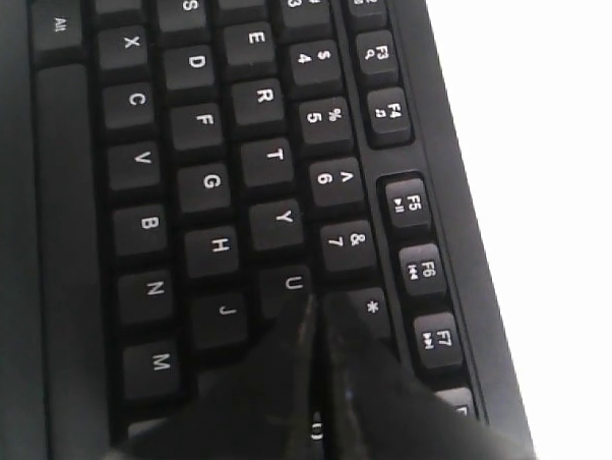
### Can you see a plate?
no

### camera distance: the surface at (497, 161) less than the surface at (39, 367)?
no

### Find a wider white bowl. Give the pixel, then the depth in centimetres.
can't see any wider white bowl

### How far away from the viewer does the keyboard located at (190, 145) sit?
approx. 14.6 centimetres

